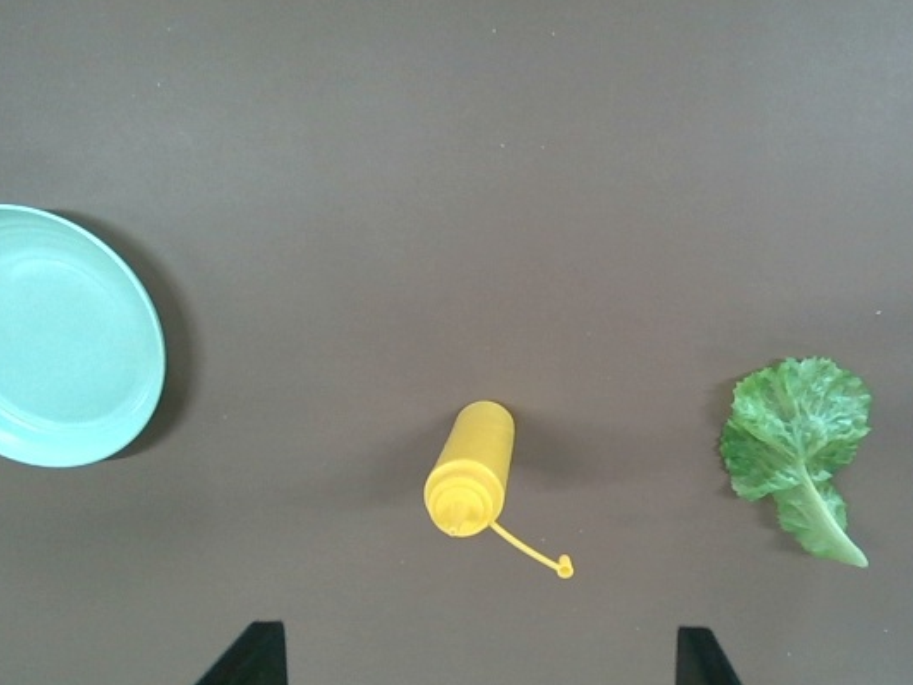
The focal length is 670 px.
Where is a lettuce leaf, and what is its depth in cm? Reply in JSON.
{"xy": [798, 418], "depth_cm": 50.3}
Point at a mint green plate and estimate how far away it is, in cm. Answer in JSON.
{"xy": [71, 344], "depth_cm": 51.2}
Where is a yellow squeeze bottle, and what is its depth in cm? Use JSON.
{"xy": [467, 481], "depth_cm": 38.4}
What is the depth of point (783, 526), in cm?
52.6
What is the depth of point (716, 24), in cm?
44.4
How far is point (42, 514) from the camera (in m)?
0.560
